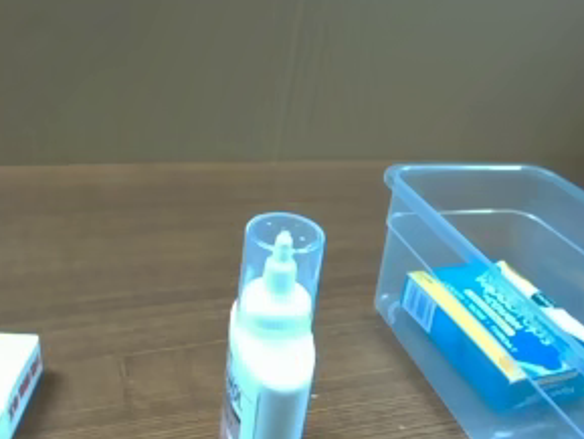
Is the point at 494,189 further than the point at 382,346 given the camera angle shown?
Yes

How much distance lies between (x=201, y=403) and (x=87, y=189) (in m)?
0.281

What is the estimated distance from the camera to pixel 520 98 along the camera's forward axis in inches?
29.71

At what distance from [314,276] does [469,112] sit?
0.546 m

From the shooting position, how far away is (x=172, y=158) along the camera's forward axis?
64.2 centimetres

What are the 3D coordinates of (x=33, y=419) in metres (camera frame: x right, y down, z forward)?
(-0.131, 0.101, 0.322)

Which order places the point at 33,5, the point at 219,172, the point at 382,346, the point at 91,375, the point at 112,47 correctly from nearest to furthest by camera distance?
1. the point at 91,375
2. the point at 382,346
3. the point at 33,5
4. the point at 112,47
5. the point at 219,172

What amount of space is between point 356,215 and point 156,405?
0.297 m

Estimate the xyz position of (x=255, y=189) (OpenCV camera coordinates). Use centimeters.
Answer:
(-3.5, -2.8, 61.0)

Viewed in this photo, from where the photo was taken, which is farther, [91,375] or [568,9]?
[568,9]

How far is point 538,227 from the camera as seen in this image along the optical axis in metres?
0.456

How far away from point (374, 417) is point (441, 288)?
8.0 centimetres

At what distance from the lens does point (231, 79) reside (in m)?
0.623

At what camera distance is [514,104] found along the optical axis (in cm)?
75.7

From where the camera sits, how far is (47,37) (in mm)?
546

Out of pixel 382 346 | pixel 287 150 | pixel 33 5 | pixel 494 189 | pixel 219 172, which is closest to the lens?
pixel 382 346

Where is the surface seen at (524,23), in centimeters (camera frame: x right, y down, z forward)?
(24.4, -20.6, 70.7)

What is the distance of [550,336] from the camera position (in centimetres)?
28.2

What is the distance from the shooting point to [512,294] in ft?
1.006

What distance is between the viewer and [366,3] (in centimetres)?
63.3

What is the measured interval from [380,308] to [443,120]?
0.348 metres

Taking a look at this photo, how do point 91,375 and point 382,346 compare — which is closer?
point 91,375

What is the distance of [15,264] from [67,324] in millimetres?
82
